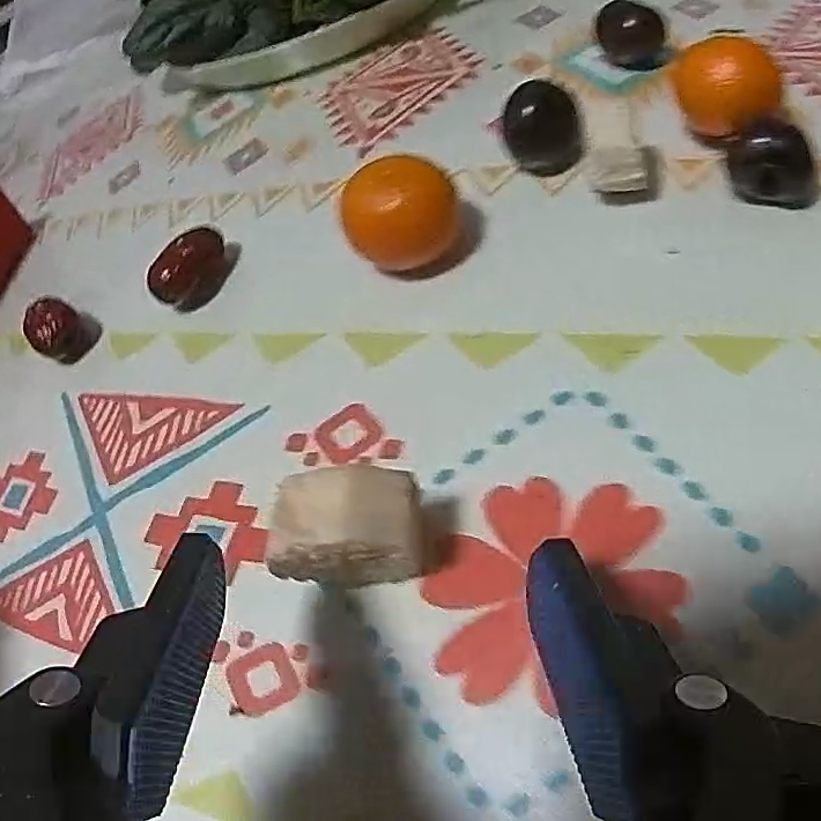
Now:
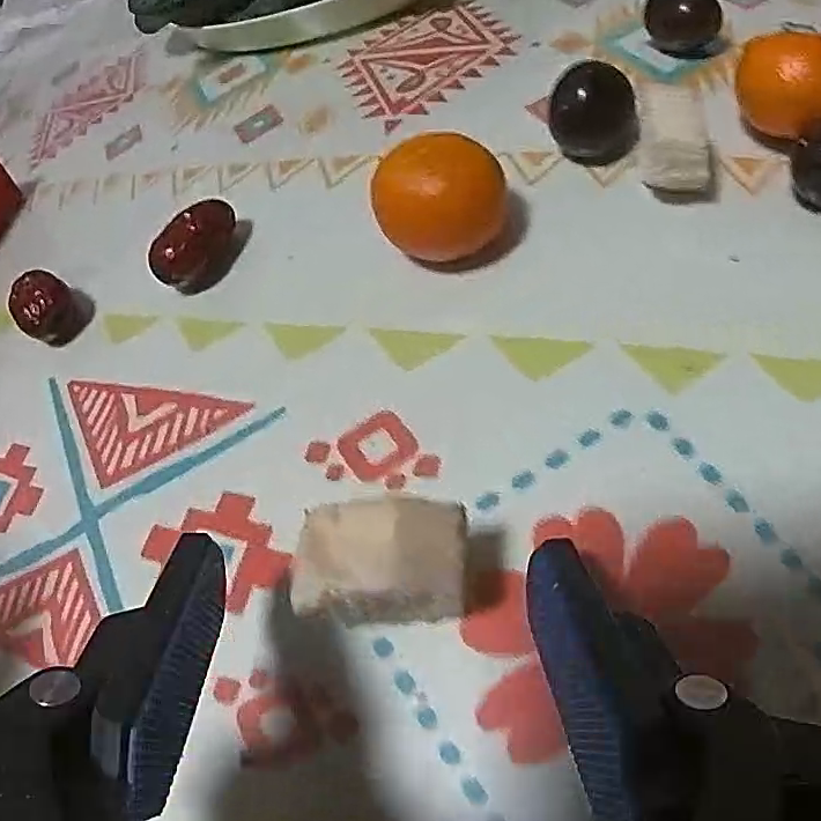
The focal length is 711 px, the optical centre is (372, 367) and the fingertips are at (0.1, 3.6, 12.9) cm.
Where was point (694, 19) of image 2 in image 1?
[640, 33]
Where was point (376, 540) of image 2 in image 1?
[334, 501]
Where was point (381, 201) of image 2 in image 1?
[348, 220]
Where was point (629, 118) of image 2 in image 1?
[575, 130]
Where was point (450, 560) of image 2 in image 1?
[399, 519]
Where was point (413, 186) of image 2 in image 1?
[377, 206]
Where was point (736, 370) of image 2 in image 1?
[670, 350]
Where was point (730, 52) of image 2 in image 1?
[674, 61]
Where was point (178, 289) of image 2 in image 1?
[174, 308]
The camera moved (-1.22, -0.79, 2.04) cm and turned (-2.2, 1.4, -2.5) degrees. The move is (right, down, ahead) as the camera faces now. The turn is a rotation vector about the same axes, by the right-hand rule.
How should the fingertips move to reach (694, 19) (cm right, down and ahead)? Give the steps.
In image 1: (640, 33)
Lens distortion: too large to triangulate
Estimated depth ≈ 20.2 cm
Right of the camera ≈ 10.9 cm
Down from the camera ≈ -11.8 cm
From the fingertips = (right, down, depth) − fingertips = (10.9, -11.8, 20.2) − (0.1, 3.6, 12.9) = (10.8, -15.4, 7.3) cm
Would the fingertips close on that exact spot? no
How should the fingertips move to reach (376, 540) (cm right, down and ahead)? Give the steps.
In image 1: (334, 501)
Lens distortion: small
Corrected for the turn = (334, 501) rotated by (2.2, -1.4, 2.5) degrees = (312, 471)
Shift in y = 471 − 540 = -69 px
Pixels from centre = 471 − 367 = 104 px
Depth = (focal length × move down − pixels from centre × move ahead) ÷ shift = (711 × (-0.79) − 104 × 2.04) ÷ (-69) = (-561.69 − 212.16) ÷ (-69) = -773.85 ÷ (-69) = 11.2 cm
Right of the camera = (x − centre x) × depth ÷ focal length = (376 − 372) × 11.2 ÷ 711 = 0.1 cm
Down from the camera = (y − centre y) × depth ÷ focal length = (540 − 367) × 11.2 ÷ 711 = 2.7 cm
From the fingertips = (right, down, depth) − fingertips = (0.1, 2.7, 11.2) − (0.1, 3.6, 12.9) = (0.0, -0.9, -1.7) cm
Would the fingertips close on that exact spot? maybe
